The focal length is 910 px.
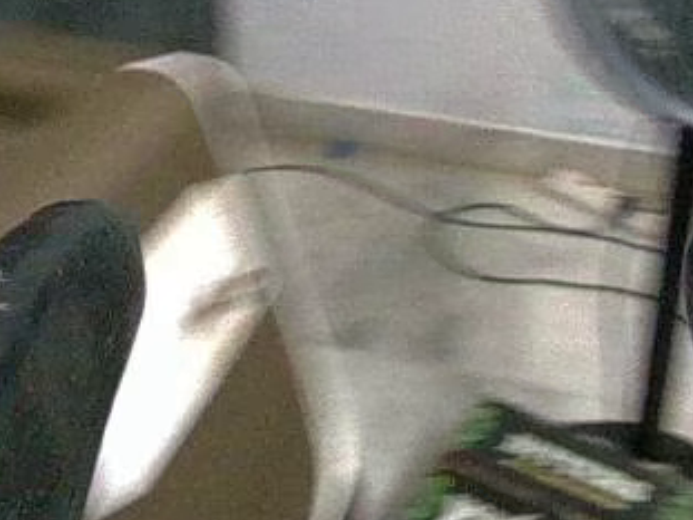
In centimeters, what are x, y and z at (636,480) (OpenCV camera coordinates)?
(26.4, 20.1, 84.0)

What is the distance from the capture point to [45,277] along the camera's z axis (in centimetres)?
7.7

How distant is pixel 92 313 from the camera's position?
86 millimetres

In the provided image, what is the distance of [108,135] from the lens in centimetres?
28.0

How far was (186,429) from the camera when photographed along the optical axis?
302 millimetres

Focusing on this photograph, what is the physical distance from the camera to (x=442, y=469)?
34.52 inches

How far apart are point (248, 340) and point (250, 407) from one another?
25 millimetres

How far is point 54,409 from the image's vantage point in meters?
0.08

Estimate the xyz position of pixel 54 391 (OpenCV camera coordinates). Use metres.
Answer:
(-0.024, 0.011, 0.075)

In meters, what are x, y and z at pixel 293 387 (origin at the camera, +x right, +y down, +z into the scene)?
(-0.022, 0.051, 0.371)

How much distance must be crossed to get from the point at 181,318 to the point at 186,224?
31 millimetres

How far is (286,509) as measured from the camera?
0.37 metres

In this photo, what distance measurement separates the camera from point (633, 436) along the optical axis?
897 mm

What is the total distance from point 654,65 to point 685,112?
0.04 meters

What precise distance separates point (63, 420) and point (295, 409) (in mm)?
299

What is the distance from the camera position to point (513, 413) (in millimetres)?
913
